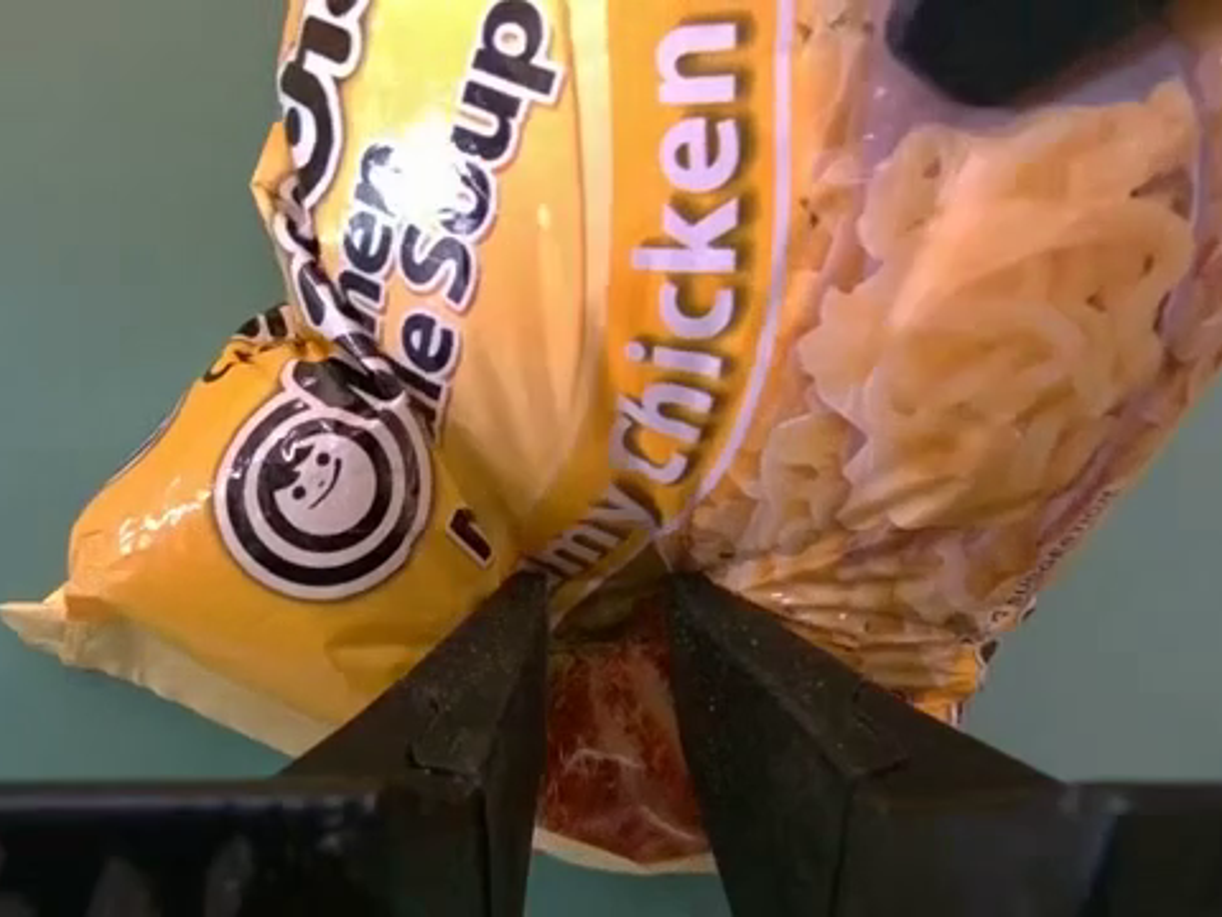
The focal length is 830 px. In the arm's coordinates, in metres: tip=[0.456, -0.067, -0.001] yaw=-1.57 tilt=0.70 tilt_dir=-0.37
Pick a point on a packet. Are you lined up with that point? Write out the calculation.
Packet: pixel (757, 319)
Spot straight below the gripper: (610, 610)
Offset right in the picture ≈ 0.000 m
Offset up in the picture ≈ 0.023 m
Picture right, in the arm's axes = (cos(yaw), sin(yaw)) = (cos(-1.57), sin(-1.57)) = (0.001, -1.000)
Picture up, in the arm's axes = (-sin(yaw), cos(yaw)) = (1.000, 0.001)
Move = offset right × picture right + offset up × picture up = 0.000 × (0.001, -1.000) + 0.023 × (1.000, 0.001) = (0.023, 0.000) m
New position = tip + move = (0.456, -0.067) + (0.023, 0.000) = (0.479, -0.067) m
Length of the move = √(0.023² + 0.000²) = 0.023 m
Lined up (within 0.02 m)? 0.023 ≥ 0.02, so no
